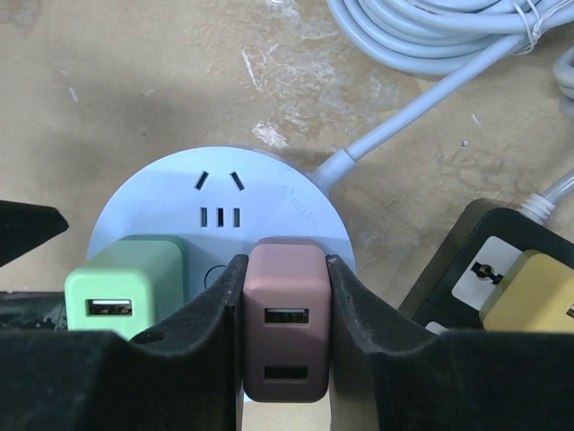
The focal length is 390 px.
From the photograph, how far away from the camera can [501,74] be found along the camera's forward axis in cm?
19.2

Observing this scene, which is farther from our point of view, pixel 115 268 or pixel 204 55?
pixel 204 55

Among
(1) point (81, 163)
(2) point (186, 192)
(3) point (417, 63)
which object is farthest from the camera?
(1) point (81, 163)

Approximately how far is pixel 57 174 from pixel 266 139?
14.2 centimetres

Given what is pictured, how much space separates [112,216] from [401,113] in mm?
121

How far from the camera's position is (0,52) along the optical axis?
24.9 cm

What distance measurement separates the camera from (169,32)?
22.4cm

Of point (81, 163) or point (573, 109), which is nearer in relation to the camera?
point (573, 109)

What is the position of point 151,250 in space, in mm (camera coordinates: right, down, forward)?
(-46, 12, 134)

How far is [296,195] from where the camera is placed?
14.9cm

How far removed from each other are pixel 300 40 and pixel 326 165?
8.3 cm

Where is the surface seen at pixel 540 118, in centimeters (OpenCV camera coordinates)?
(12.6, -4.8, 19.2)

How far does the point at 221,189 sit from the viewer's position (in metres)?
0.148

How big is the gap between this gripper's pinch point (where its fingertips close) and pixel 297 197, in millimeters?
25

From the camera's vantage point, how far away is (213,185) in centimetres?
14.8

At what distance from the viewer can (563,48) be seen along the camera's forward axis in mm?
185

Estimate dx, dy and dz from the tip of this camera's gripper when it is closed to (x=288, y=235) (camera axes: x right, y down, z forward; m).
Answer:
(0.000, -0.010, 0.002)

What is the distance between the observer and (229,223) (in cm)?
15.0

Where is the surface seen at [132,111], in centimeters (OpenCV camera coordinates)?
(-9.3, -6.2, 23.6)

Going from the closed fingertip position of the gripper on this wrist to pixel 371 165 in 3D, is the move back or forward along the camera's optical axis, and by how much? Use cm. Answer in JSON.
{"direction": "forward", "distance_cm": 6.3}

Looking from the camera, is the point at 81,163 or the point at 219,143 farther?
the point at 81,163

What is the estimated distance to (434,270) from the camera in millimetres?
198

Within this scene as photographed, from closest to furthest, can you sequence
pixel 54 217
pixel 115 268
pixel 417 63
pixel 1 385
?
pixel 1 385, pixel 115 268, pixel 417 63, pixel 54 217

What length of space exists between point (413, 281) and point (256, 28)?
6.47 inches

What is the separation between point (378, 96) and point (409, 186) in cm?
5.0

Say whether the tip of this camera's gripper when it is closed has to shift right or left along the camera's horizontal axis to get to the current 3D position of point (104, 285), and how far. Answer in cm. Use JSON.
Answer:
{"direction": "left", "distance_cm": 5.5}

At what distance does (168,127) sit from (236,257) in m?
0.127
